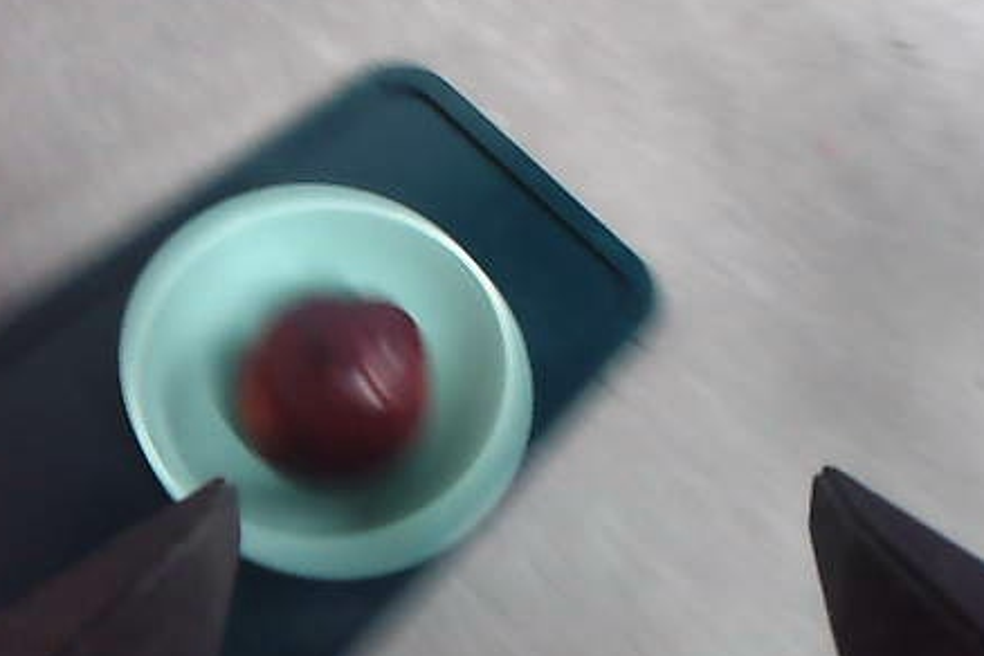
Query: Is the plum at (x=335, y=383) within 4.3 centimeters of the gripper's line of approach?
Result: no
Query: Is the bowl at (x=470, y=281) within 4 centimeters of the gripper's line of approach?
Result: no
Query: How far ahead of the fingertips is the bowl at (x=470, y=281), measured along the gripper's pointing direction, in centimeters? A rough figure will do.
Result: around 22 centimeters
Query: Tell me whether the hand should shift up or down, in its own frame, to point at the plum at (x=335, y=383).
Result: down
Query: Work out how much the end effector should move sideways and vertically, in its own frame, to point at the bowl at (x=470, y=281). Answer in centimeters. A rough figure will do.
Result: 2 centimeters left; 6 centimeters down
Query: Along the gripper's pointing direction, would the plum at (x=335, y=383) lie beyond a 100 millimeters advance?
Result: yes
